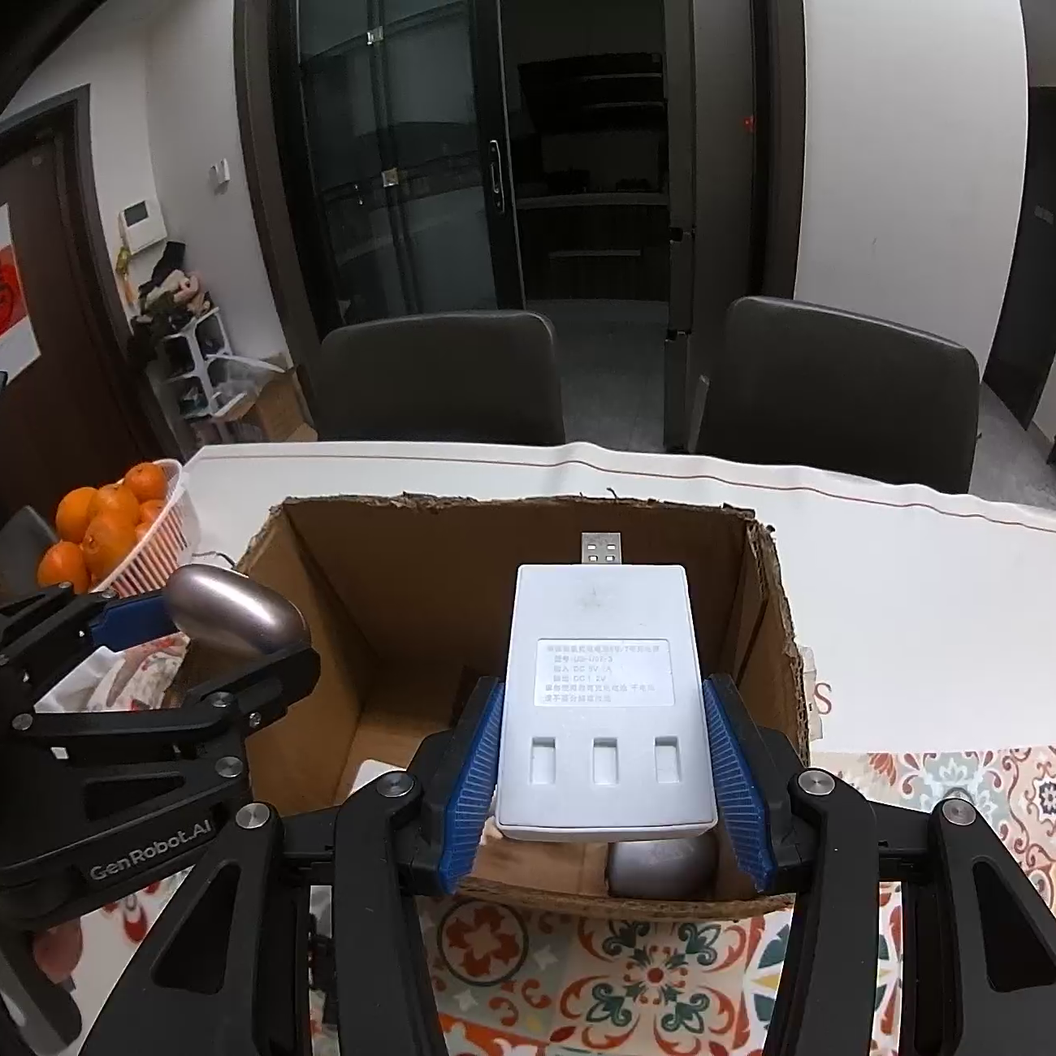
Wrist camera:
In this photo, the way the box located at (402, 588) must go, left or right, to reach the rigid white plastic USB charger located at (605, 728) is right.
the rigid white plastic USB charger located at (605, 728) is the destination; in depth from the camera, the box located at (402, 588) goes closer
